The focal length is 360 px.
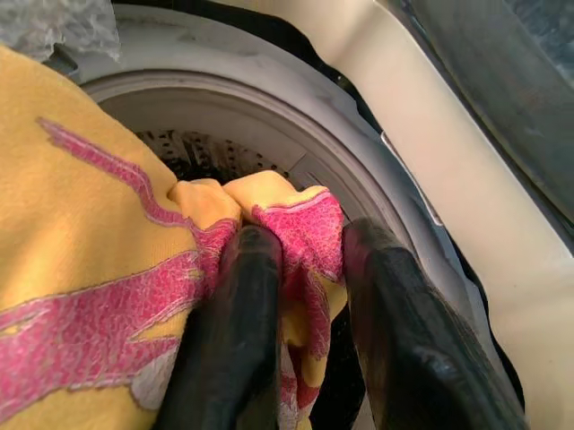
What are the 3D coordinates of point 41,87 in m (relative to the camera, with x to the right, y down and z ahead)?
(-0.047, -0.023, 0.069)

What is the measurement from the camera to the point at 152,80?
0.324 meters

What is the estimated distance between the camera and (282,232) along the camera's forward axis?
3.70 inches

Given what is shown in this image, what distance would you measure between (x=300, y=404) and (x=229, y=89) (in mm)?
323

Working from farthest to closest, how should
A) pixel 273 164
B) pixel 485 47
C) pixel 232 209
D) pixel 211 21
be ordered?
1. pixel 273 164
2. pixel 211 21
3. pixel 485 47
4. pixel 232 209

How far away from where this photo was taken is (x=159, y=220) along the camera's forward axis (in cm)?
8.0

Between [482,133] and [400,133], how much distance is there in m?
0.072

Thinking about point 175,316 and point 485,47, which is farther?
point 485,47

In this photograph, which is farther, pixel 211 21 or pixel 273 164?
pixel 273 164

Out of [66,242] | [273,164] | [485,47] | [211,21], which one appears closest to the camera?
[66,242]

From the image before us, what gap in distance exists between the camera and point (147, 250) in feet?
0.234

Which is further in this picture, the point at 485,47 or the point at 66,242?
the point at 485,47

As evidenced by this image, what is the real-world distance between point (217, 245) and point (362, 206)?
0.345 meters

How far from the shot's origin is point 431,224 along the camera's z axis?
0.377 metres

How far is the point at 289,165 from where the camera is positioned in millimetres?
443

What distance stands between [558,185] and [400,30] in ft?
0.550

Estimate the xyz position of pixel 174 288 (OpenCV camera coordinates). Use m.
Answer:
(-0.021, 0.015, 0.069)

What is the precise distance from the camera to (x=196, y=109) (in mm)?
376

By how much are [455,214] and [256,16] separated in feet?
0.858

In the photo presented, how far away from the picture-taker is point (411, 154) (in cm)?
32.8

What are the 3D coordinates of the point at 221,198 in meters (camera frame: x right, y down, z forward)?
(-0.019, -0.003, 0.103)

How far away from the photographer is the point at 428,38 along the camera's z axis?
0.292m

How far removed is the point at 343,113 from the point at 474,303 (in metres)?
0.229
